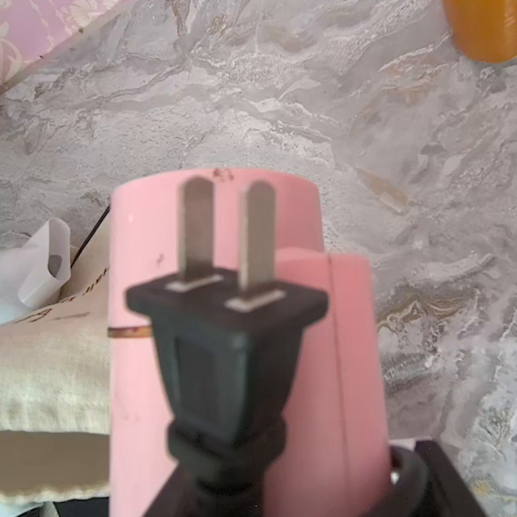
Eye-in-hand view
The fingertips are 0.20 m off the table.
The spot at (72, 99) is 0.00 m above the table.
